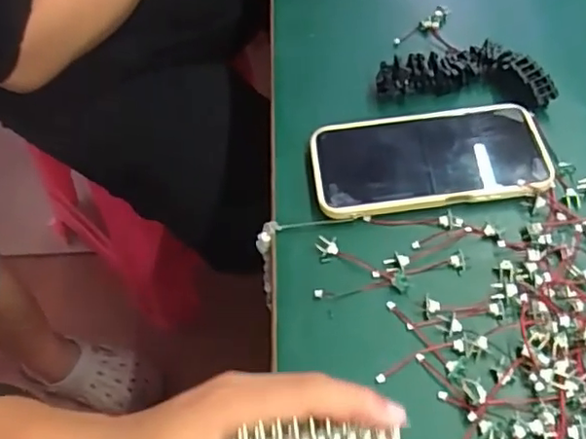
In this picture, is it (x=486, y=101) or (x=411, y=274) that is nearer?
(x=411, y=274)

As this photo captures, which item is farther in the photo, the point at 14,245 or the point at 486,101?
the point at 14,245

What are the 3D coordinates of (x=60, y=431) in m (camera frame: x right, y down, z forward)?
(-0.108, 0.099, 0.297)

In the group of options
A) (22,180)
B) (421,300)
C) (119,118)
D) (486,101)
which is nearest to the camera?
(421,300)

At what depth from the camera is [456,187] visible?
430mm

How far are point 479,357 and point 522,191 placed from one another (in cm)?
12.5

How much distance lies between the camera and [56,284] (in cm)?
128.1

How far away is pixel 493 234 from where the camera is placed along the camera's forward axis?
42.3cm

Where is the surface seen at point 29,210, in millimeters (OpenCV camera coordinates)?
(-534, -20, 1264)

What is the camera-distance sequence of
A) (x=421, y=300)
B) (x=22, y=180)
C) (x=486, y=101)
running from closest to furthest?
(x=421, y=300)
(x=486, y=101)
(x=22, y=180)

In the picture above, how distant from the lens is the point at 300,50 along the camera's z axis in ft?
1.919

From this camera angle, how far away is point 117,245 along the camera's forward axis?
123.8 centimetres

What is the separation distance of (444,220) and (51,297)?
3.441 ft

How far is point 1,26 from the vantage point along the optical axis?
529 millimetres

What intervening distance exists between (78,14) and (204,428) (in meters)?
0.474

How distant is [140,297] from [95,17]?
758 millimetres

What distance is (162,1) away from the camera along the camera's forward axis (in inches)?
25.23

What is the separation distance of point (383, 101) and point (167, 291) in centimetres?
85.4

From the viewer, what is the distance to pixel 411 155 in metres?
0.451

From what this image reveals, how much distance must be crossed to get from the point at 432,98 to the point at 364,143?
0.073 metres

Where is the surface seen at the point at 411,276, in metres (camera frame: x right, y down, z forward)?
(0.079, 0.038, 0.409)

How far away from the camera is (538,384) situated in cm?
36.1

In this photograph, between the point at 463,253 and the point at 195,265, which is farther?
the point at 195,265
